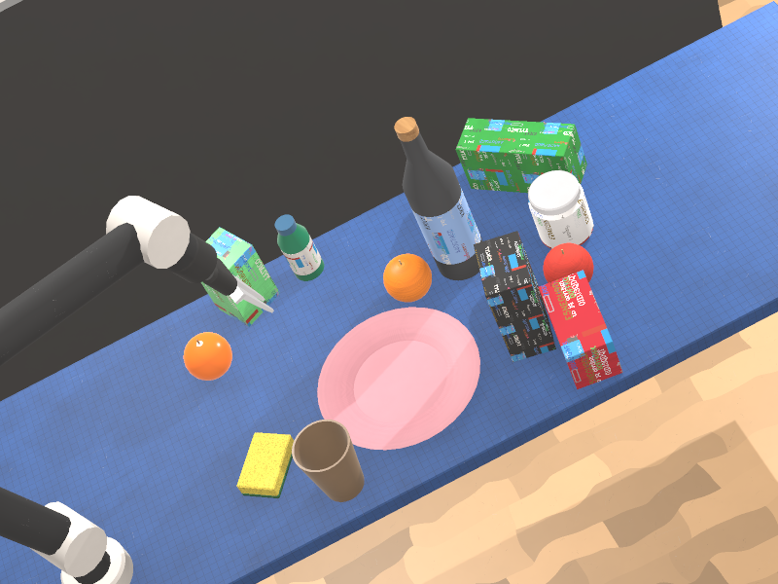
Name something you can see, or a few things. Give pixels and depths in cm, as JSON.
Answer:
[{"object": "box", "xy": [517, 153], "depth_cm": 240.1}, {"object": "plate", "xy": [400, 378], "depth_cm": 233.4}]

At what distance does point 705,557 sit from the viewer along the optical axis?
2.83 metres

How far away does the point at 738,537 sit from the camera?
283.2 centimetres

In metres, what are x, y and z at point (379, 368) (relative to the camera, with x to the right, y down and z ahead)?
(-0.013, 0.109, 2.355)

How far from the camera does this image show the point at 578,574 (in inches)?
113.39

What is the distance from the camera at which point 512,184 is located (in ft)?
8.10

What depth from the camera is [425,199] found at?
2.27 metres

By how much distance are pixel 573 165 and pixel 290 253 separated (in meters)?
0.44

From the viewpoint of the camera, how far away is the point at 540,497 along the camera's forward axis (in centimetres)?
299.5

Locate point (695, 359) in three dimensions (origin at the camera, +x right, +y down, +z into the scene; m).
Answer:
(0.573, 0.126, 3.073)

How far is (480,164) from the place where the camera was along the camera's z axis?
245.2 centimetres

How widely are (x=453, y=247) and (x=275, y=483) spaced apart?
0.42 meters

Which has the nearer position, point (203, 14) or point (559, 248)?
point (559, 248)

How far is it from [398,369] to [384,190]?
0.63 metres

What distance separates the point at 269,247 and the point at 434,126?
359 mm

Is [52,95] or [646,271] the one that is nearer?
[646,271]

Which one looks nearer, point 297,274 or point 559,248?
point 559,248

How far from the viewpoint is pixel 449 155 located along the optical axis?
2.90 meters
